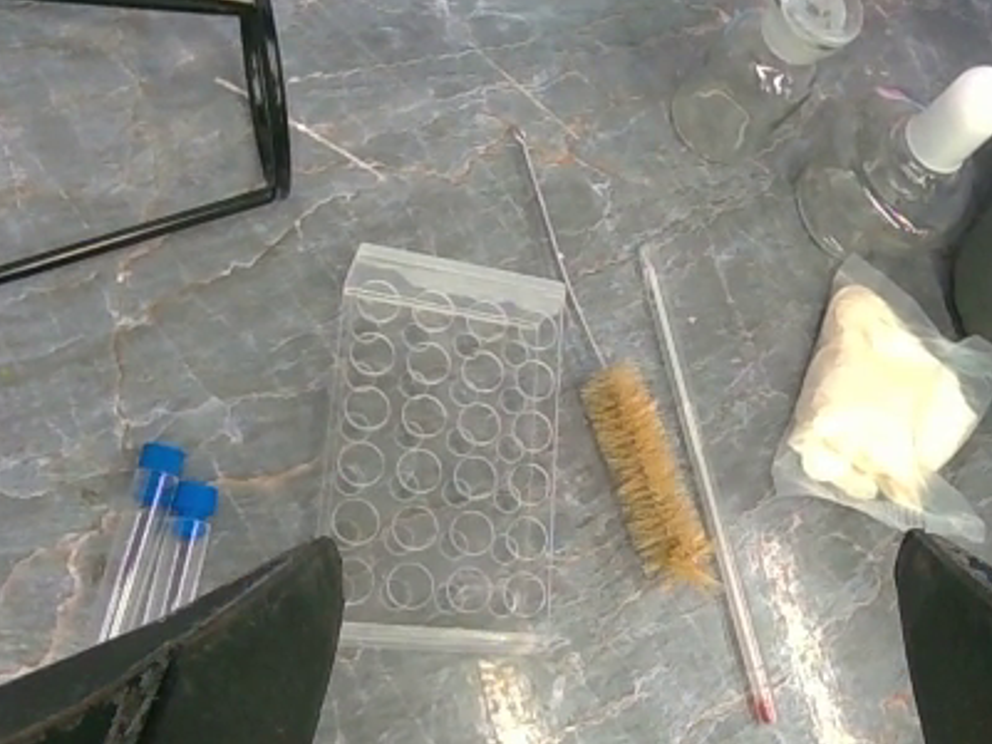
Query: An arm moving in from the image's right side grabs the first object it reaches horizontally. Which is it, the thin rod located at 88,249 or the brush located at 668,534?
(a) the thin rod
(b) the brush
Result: (b) the brush
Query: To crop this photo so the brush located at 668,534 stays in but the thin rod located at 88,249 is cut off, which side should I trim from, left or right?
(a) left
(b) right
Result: (a) left
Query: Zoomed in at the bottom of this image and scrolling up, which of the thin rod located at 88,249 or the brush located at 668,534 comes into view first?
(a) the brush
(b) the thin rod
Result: (a) the brush
